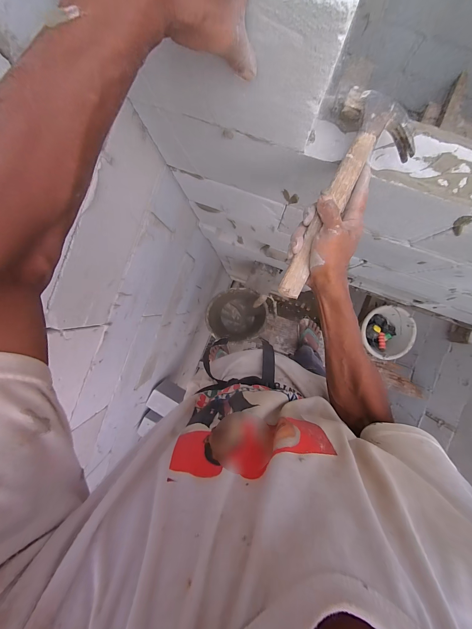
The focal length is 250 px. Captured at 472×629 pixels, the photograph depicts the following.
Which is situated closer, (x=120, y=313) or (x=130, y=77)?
(x=130, y=77)

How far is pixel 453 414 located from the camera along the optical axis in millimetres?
1167

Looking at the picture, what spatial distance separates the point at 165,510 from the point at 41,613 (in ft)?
0.239

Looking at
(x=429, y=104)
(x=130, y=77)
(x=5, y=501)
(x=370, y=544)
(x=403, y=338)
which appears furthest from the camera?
(x=429, y=104)

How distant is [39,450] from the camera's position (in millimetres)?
166

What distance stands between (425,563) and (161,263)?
0.779 meters

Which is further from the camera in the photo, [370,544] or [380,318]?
[380,318]

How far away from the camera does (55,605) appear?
0.425 ft

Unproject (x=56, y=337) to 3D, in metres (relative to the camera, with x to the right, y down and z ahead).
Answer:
(-0.322, 0.042, 0.456)

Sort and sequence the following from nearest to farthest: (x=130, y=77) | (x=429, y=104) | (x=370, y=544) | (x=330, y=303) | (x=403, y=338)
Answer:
1. (x=370, y=544)
2. (x=130, y=77)
3. (x=330, y=303)
4. (x=403, y=338)
5. (x=429, y=104)

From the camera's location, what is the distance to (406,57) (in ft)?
4.262

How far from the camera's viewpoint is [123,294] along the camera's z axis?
0.634 m

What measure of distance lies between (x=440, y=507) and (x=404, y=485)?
0.027 meters

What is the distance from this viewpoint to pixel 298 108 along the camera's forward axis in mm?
313

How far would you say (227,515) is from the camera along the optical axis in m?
0.182

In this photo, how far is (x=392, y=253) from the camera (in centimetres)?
93.7

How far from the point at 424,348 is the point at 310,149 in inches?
58.51

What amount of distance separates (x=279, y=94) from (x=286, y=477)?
1.355 ft

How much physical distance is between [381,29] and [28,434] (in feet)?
6.615

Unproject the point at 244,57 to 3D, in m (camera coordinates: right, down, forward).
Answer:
(0.009, -0.257, 0.254)

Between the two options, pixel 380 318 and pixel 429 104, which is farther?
pixel 429 104

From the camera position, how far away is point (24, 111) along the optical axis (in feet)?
0.536

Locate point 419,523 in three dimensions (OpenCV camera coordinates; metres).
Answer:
(0.144, 0.164, 0.199)
